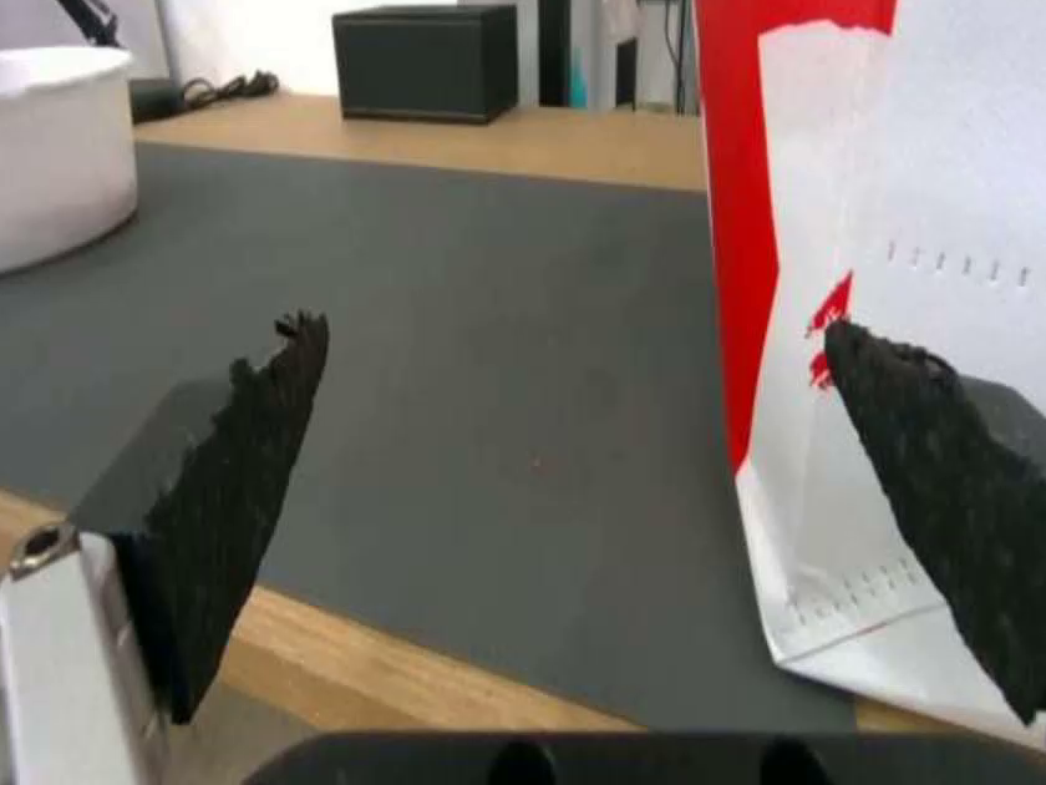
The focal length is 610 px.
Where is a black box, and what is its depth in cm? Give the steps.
Pixel: (435, 64)
Edge pixels: (338, 65), (517, 63)
Size in the image = √((517 - 338)² + (65 - 63)²) = 179 px
True size ≈ 22.7 cm
Depth = focal length × true size / size in the image = 610 × 22.7 / 179 = 77.4 cm
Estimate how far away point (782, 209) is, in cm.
16.9
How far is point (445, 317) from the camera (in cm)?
36.6
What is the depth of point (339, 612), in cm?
21.2
